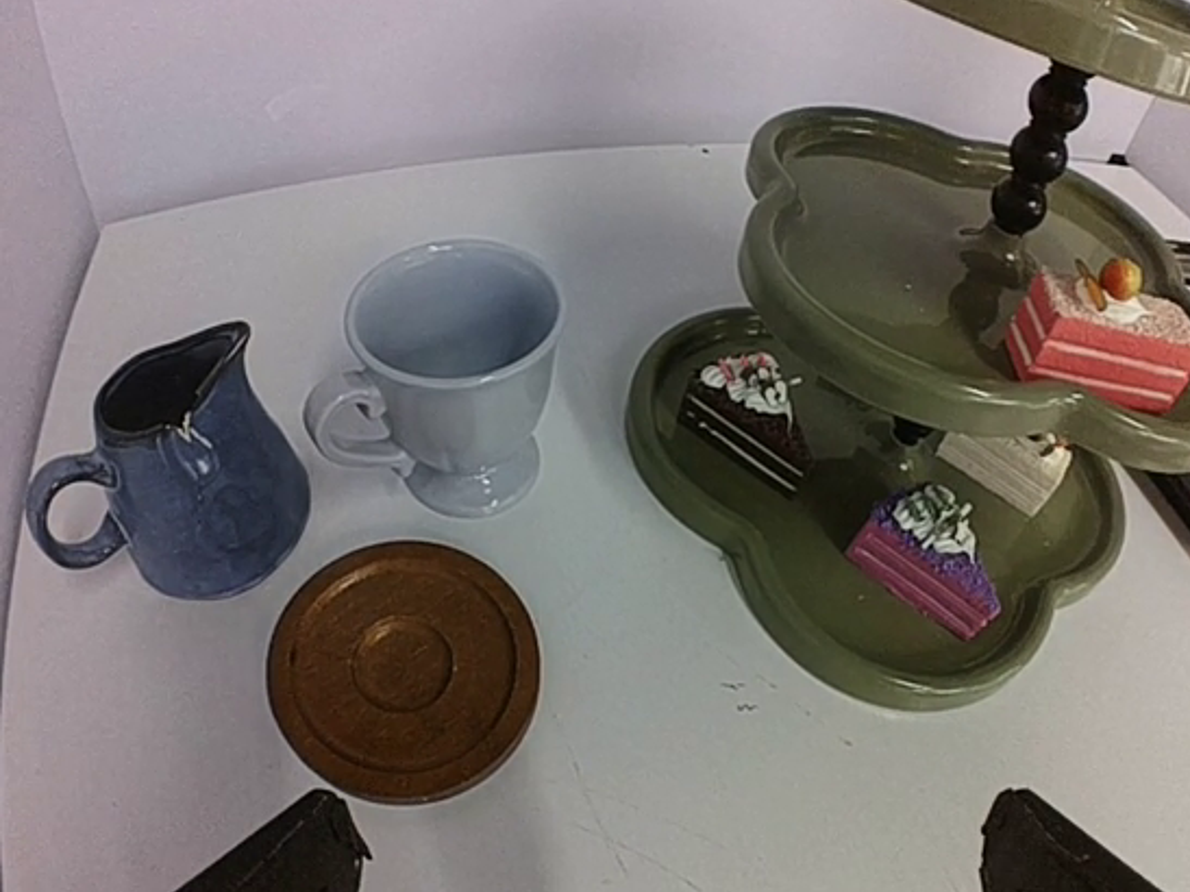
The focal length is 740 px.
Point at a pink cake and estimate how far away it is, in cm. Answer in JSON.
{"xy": [1134, 353], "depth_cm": 20.4}
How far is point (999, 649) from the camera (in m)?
0.307
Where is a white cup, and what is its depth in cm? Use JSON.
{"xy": [451, 323], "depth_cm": 31.4}
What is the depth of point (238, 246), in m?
0.423
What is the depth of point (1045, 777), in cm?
27.9
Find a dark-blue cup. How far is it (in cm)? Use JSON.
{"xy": [205, 484], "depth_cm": 24.8}
